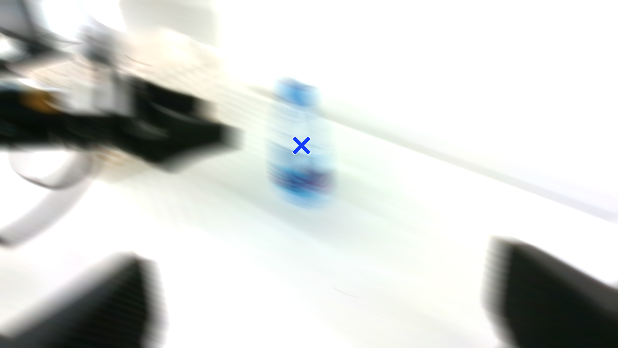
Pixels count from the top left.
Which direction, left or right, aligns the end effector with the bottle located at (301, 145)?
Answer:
Left
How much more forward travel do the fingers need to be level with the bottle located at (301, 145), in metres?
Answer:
Approx. 0.423m
